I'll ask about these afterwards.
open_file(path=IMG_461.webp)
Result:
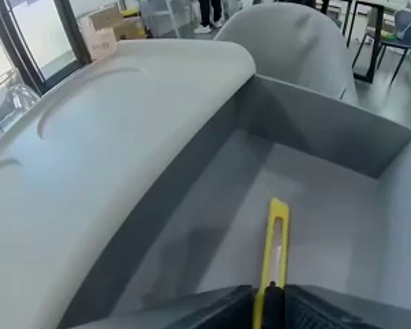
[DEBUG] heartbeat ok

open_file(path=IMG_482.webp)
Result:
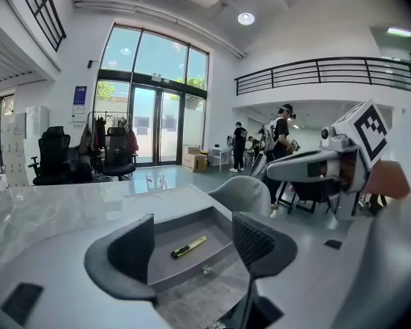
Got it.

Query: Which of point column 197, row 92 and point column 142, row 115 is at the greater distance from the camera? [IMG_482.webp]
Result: Point column 197, row 92
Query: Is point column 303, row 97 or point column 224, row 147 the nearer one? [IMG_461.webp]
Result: Point column 303, row 97
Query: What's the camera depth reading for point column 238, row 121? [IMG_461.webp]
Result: 17.8 cm
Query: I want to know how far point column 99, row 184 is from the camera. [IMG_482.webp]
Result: 47.4 cm
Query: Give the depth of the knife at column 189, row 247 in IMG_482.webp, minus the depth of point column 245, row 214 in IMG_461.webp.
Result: 9.8 cm
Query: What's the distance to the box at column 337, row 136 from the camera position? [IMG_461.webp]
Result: 13.1 cm
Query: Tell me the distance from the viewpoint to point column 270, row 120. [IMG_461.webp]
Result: 15.9 cm
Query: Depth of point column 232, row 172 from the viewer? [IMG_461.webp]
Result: 15.6 cm
